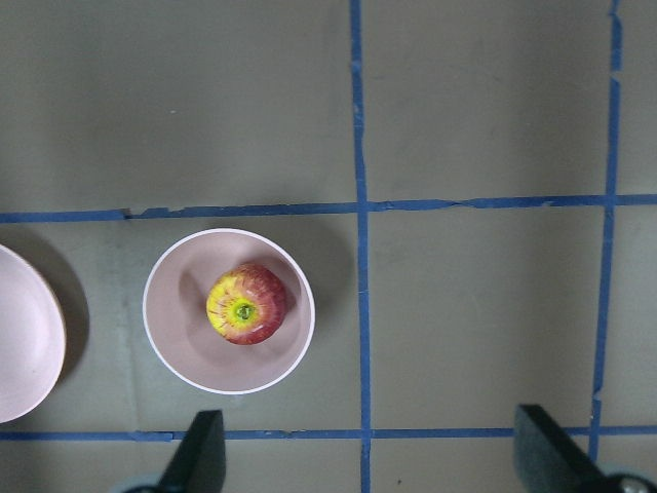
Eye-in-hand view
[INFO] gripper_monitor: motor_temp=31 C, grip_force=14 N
Depth of the red-and-yellow apple at (247,303) from the viewer? It's about 41.6 cm away.
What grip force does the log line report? The log line reports a grip force of 14 N.
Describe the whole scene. A grey surface is marked into a grid with blue tape. A pale pink bowl holding a red and yellow apple sits left of center, and another pale pink bowl is partly cut off at the left edge. Two dark gripper fingers show at the bottom of the view.
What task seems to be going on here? It looks like a gripper is being used to move an apple into or out of a bowl.
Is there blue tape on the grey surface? Yes, strips of blue tape run across the surface.
Which has the larger distance to the camera, the spot at pixel (87,465) or the point at (174,338)? The spot at pixel (87,465), by depth.
Guess how far the spot at pixel (422,207) is from the lens. About 45.6 cm from the camera.
